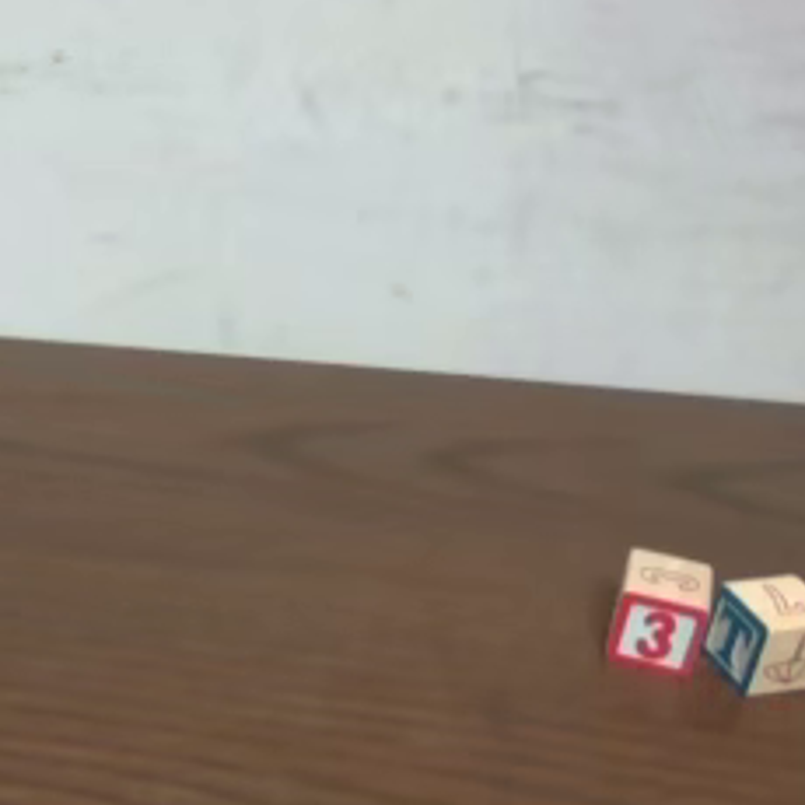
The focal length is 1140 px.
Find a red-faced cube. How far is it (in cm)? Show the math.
Pixel: (659, 614)
Opposite edges: (648, 666), (676, 557)
Size in the image = √((676 − 648)² + (666 − 557)²) = 113 px
Physical size ≈ 3.9 cm
Depth = focal length × physical size ÷ size in the image = 1140 × 3.9 ÷ 113 = 39.3 cm
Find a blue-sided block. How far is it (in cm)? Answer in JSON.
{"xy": [740, 631], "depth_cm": 38.2}
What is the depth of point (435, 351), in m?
0.592
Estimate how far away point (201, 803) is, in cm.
33.7
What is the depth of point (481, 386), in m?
0.596
